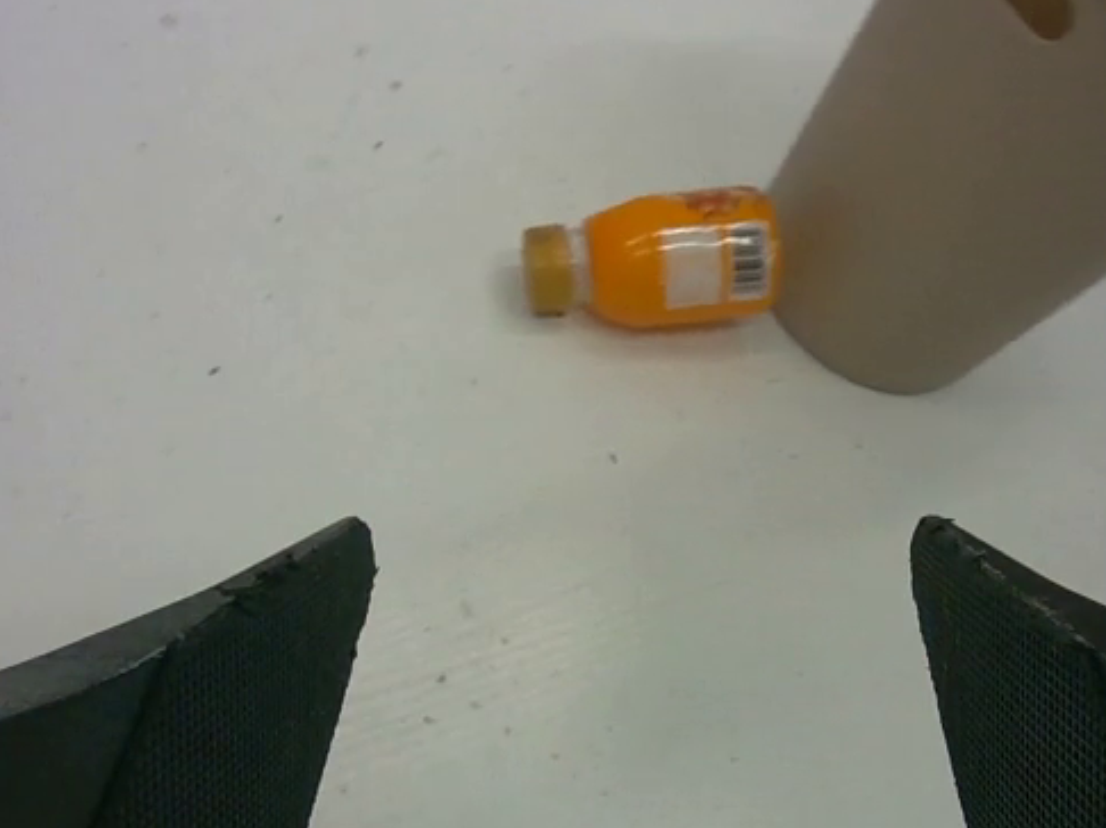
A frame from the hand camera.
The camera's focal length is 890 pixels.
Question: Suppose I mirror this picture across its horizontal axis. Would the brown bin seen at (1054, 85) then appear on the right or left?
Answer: right

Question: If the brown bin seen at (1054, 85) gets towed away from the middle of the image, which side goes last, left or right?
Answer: left

